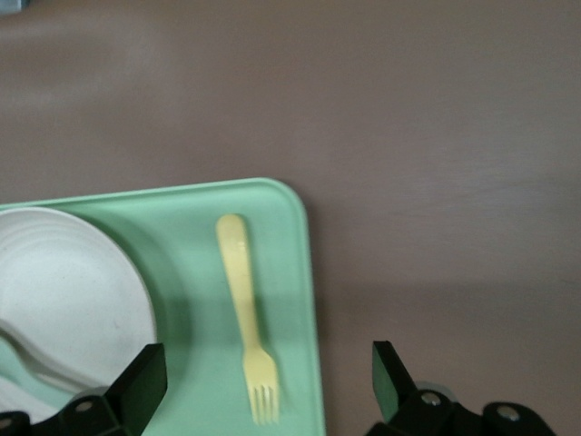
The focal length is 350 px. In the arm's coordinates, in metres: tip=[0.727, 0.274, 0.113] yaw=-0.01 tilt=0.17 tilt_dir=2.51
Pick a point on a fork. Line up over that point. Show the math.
Fork: pixel (259, 365)
Spot straight below the gripper: (296, 297)
Offset right in the image ≈ -0.028 m
Offset up in the image ≈ -0.052 m
Image right, in the arm's axes = (cos(yaw), sin(yaw)) = (cos(-0.01), sin(-0.01)) = (1.000, -0.010)
Image up, in the arm's axes = (-sin(yaw), cos(yaw)) = (0.010, 1.000)
Move = offset right · image right + offset up · image up = -0.028 · (1.000, -0.010) + (-0.052) · (0.010, 1.000) = (-0.029, -0.052) m
Goal = tip + move = (0.727, 0.274) + (-0.029, -0.052) = (0.698, 0.222) m
Distance to move = √((-0.029)² + (-0.052)²) = 0.060 m
Lined up already (within 0.02 m)? 0.060 ≥ 0.02, so no
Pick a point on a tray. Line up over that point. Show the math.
Tray: pixel (162, 226)
Spot straight below the gripper: (296, 297)
Offset right in the image ≈ -0.106 m
Offset up in the image ≈ 0.053 m
Image right, in the arm's axes = (cos(yaw), sin(yaw)) = (cos(-0.01), sin(-0.01)) = (1.000, -0.010)
Image up, in the arm's axes = (-sin(yaw), cos(yaw)) = (0.010, 1.000)
Move = offset right · image right + offset up · image up = -0.106 · (1.000, -0.010) + 0.053 · (0.010, 1.000) = (-0.105, 0.054) m
Goal = tip + move = (0.727, 0.274) + (-0.105, 0.054) = (0.622, 0.328) m
Distance to move = √((-0.105)² + 0.054²) = 0.118 m
Lined up already (within 0.02 m)? 0.118 ≥ 0.02, so no
